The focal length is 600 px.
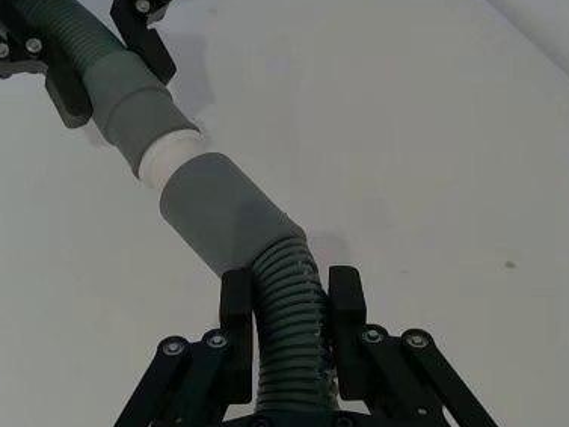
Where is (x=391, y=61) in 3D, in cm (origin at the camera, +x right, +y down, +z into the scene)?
(6.8, -9.7, 38.3)

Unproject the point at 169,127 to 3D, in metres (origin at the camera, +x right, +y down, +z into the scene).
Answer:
(-0.034, -0.026, 0.178)

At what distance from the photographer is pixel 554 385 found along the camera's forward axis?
0.272 meters

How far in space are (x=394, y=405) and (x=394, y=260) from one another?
167 millimetres

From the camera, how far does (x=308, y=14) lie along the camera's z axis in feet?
1.313

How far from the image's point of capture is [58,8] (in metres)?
0.191

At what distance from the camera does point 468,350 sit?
0.278 meters

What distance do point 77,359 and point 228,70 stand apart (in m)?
0.195

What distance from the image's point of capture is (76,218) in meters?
0.297

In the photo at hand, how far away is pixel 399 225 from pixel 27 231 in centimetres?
18.9

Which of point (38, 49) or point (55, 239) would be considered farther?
point (55, 239)

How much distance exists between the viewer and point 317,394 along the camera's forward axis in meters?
0.153

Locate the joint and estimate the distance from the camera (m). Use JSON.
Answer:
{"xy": [175, 150], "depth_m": 0.176}

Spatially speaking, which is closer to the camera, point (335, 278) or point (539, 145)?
point (335, 278)

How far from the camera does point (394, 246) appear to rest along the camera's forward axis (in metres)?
0.306

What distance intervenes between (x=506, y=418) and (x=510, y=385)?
0.052ft

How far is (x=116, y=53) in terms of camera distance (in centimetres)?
18.9

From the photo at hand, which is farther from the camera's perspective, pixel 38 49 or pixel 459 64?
pixel 459 64
